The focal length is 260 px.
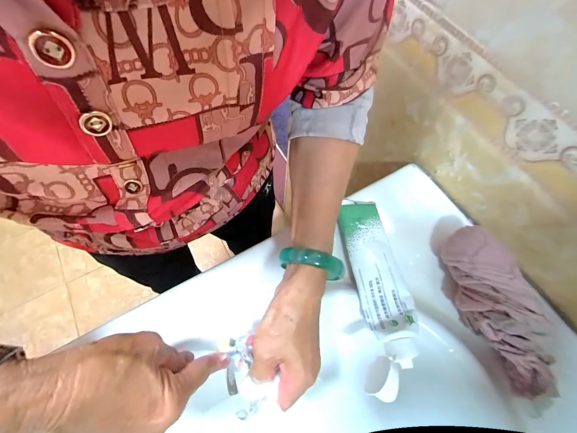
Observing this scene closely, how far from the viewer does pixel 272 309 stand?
225 millimetres

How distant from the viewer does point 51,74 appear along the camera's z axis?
0.101 metres

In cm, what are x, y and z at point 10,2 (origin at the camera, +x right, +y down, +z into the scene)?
(-8.6, -6.6, 8.1)

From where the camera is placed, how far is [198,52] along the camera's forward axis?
0.123 m

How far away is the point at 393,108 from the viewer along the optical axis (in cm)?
37.6

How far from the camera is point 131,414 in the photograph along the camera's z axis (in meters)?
0.169

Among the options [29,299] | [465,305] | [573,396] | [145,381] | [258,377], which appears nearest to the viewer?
[145,381]

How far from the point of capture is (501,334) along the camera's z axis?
0.244 meters

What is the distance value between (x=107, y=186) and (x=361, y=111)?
218mm

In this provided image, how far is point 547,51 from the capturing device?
8.25 inches

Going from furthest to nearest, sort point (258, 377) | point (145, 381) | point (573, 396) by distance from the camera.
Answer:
point (573, 396)
point (258, 377)
point (145, 381)

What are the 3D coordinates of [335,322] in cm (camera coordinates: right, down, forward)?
(5.4, 12.4, 30.6)

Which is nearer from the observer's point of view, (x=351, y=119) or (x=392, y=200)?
(x=351, y=119)

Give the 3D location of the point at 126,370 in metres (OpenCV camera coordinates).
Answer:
(-0.104, 0.100, 0.169)

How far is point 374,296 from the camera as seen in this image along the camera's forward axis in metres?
0.275

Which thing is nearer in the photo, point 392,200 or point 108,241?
point 108,241

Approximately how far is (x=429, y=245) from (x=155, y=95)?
1.065ft

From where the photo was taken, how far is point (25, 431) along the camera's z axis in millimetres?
141

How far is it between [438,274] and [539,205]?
119 millimetres

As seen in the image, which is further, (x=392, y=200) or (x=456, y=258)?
(x=392, y=200)

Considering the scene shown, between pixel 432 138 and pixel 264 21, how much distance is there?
0.962 ft

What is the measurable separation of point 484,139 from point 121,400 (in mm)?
393

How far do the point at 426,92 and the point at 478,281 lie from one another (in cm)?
22.5
